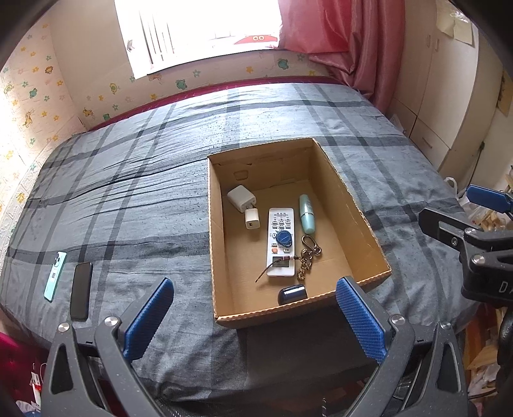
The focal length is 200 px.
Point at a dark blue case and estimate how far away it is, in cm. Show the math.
Pixel: (292, 294)
Edge pixels: (277, 298), (306, 290)
Size in pixels = √((306 − 277)² + (298 − 290)²) = 30 px
Actual size ≈ 4.4 cm
Depth = focal length × actual size / size in pixels = 200 × 4.4 / 30 = 29.3 cm
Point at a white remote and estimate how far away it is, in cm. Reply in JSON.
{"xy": [288, 271], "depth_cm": 32.1}
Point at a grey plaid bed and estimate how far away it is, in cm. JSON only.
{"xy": [128, 199], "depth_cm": 49.4}
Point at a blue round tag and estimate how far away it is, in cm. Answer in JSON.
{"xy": [284, 238], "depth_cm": 34.1}
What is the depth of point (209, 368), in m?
0.240
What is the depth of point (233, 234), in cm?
38.9
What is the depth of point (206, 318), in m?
0.291
